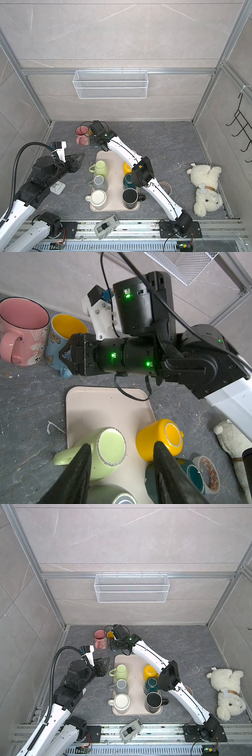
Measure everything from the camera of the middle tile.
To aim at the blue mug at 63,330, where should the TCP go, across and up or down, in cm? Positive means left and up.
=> 14.9, 1.2
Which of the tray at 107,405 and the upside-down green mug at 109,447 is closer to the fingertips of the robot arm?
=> upside-down green mug
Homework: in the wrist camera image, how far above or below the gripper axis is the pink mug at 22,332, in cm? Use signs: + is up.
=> 3.1
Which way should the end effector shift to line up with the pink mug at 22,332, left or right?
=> left
